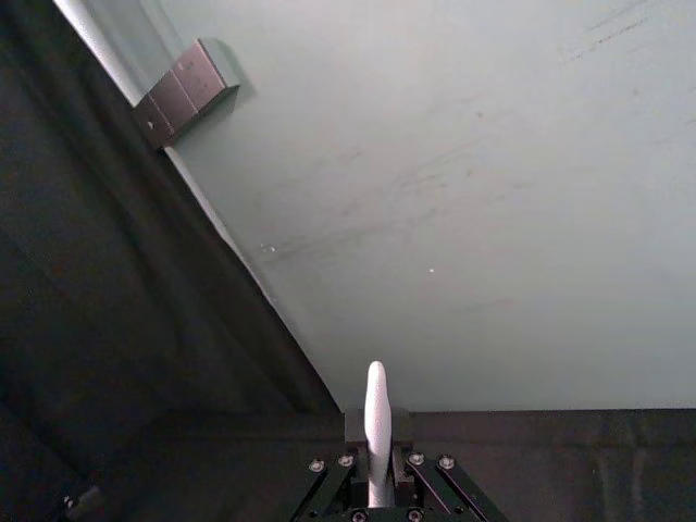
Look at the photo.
pixel x=452, y=175 distance from lens (cm):
66.1
sensor-to-pixel x=608, y=259 distance (cm):
61.6
which nearer pixel x=585, y=185 vs pixel x=29, y=269:
pixel x=585, y=185
